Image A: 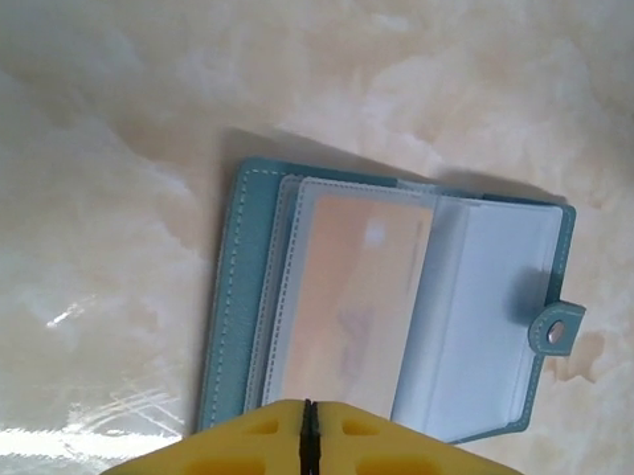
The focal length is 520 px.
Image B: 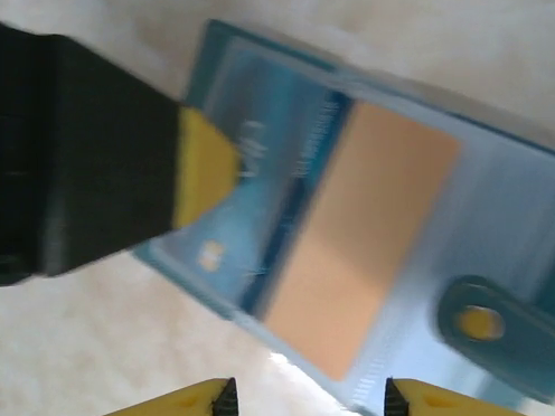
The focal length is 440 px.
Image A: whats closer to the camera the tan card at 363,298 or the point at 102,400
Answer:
point at 102,400
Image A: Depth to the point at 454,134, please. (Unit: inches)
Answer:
7.4
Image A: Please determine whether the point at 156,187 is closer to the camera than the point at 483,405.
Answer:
yes
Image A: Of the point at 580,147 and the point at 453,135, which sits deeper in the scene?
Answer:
point at 580,147
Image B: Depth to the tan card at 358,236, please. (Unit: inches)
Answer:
5.5
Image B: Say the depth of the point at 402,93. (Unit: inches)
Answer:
5.7
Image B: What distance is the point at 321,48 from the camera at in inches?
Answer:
6.3
